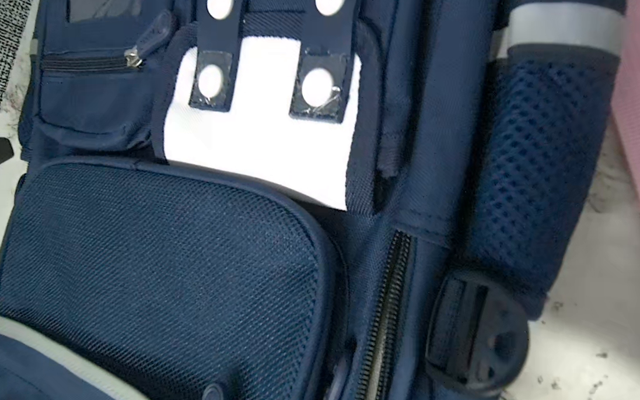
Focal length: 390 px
For the spot at pixel (5, 27) and the spot at pixel (151, 118), whose distance to the camera is larger? spot at pixel (5, 27)
Which would the camera see as farther away: the spot at pixel (227, 178) or the spot at pixel (609, 395)? spot at pixel (227, 178)
Estimate the distance from the camera to the spot at pixel (558, 22). Answer in millimetres. 103
How far off is the spot at pixel (448, 20) from whoever took this picture? Answer in millimetres. 121
How far do you reckon the spot at pixel (448, 2) is from the spot at pixel (5, 27)? Answer in millimetres. 571
Find the depth of the spot at pixel (448, 2). Answer in millimetres. 122
